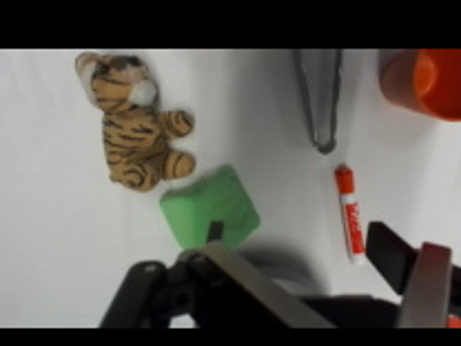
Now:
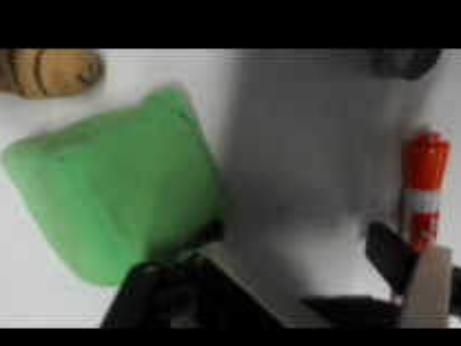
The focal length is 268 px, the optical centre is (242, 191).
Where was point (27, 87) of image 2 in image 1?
[168, 176]
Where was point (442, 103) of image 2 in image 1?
[347, 154]
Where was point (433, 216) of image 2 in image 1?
[354, 204]
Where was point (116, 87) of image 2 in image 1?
[201, 168]
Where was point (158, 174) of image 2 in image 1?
[226, 204]
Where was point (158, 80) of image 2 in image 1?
[219, 163]
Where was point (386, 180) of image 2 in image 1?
[331, 191]
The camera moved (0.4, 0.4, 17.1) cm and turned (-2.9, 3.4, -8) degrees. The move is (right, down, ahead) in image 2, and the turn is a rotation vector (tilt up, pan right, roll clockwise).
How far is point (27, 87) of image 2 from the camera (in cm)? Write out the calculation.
In image 1: (168, 176)
Lens distortion: small
Without the rotation = (168, 176) rotated by (2.9, -3.4, 8) degrees = (154, 150)
Shift in x = 154 - 27 = 127 px
Pixels from centre = 154 - 242 = -88 px
Depth = (focal length * move right - pixels from centre * move ahead) / shift = (268 * 0.4 - (-88) * 17.1) / 127 = (107.2 - (-1504.8)) / 127 = 1612 / 127 = 12.7 cm
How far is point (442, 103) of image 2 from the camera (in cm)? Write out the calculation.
In image 1: (347, 154)
Lens distortion: small
Without the rotation = (347, 154) rotated by (2.9, -3.4, 8) degrees = (335, 155)
Shift in x = 335 - 442 = -107 px
Pixels from centre = 335 - 242 = 93 px
Depth = (focal length * move right - pixels from centre * move ahead) / shift = (268 * 0.4 - 93 * 17.1) / (-107) = (107.2 - 1590.3) / (-107) = -1483.1 / (-107) = 13.9 cm
